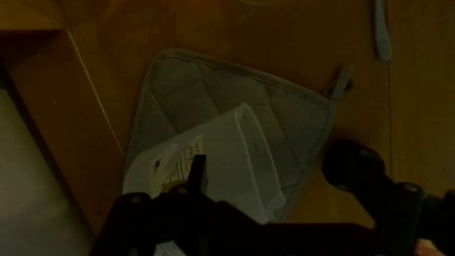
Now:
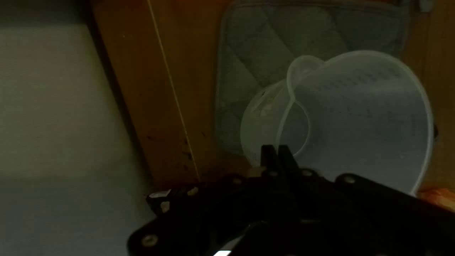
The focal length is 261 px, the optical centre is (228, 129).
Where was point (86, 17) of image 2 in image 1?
[3, 80]
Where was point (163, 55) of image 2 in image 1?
[107, 118]
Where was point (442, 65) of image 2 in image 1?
[408, 109]
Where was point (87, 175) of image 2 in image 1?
out of view
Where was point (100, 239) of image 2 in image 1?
out of view
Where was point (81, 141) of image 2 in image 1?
[4, 238]
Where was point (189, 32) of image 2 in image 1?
[136, 91]
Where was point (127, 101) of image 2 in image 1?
[65, 175]
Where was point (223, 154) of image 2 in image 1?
hidden
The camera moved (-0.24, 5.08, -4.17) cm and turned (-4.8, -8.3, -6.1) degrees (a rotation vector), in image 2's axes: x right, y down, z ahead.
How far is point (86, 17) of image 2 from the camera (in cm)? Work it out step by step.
Match in image 1: (3, 80)
Lens distortion: small
Without the rotation = (3, 80) rotated by (4.8, 8.3, 6.1) degrees = (65, 43)
Parallax in y = 43 - 17 = 26 px
Pixels from centre = 43 - 129 = -86 px
Depth = (focal length * move down - pixels from centre * move ahead) / parallax = (261 * 5.08 - (-86) * (-4.17)) / 26 = (1325.88 - 358.62) / 26 = 967.26 / 26 = 37.2 cm
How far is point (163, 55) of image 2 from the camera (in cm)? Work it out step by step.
Match in image 1: (107, 118)
Lens distortion: small
Without the rotation = (107, 118) rotated by (4.8, 8.3, 6.1) degrees = (152, 87)
Parallax in y = 87 - 55 = 32 px
Pixels from centre = 87 - 129 = -42 px
Depth = (focal length * move down - pixels from centre * move ahead) / parallax = (261 * 5.08 - (-42) * (-4.17)) / 32 = (1325.88 - 175.14) / 32 = 1150.74 / 32 = 36.0 cm
